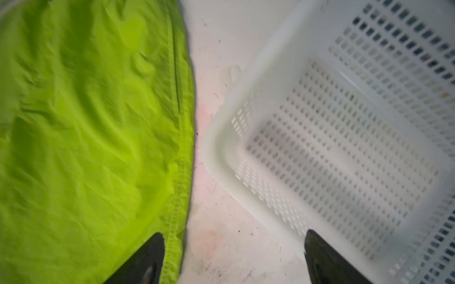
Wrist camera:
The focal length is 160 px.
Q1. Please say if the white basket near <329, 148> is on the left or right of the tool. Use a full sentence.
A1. Relative to my fingers, the white basket near <329, 148> is on my right.

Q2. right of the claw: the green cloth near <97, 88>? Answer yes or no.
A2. no

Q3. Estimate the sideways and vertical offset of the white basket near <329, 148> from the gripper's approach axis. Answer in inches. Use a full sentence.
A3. To center the white basket near <329, 148> on the tool axis, the gripper moves 6.4 in to the right and 1.3 in down.

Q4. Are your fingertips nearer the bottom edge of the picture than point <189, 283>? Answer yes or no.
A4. No.

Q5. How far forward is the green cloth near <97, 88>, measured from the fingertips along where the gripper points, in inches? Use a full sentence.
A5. Ignoring sideways offset, the green cloth near <97, 88> is ahead of the fingertips along the gripper's axis by 7.8 in.

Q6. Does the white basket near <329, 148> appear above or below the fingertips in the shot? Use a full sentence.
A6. The white basket near <329, 148> appears above the fingertips in the shot.

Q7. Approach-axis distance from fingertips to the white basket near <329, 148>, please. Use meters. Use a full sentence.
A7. The along-axis distance from the fingertips to the white basket near <329, 148> works out to 0.170 m.

